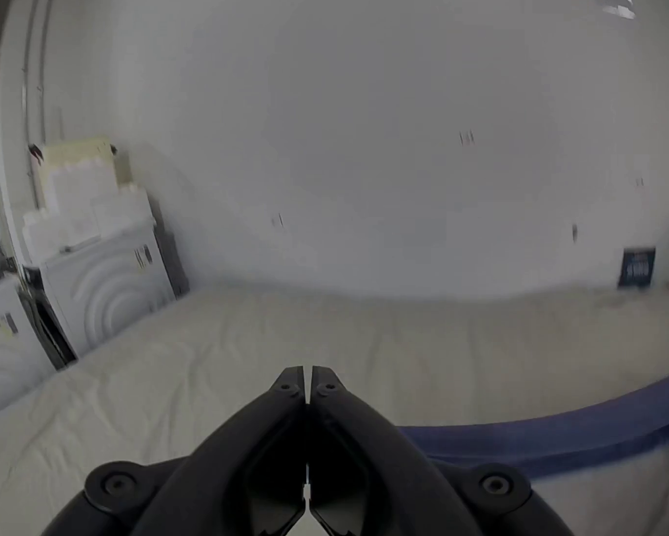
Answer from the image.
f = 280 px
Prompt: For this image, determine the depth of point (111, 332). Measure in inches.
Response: ~32.8 inches

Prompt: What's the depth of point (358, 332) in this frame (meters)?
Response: ~0.693 meters

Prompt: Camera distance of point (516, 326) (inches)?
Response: ~22.9 inches

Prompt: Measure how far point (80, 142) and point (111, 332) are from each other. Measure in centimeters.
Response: ~87.9 centimeters

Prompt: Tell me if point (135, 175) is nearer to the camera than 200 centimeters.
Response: yes

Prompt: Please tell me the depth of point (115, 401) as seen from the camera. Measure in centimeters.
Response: ~47.1 centimeters

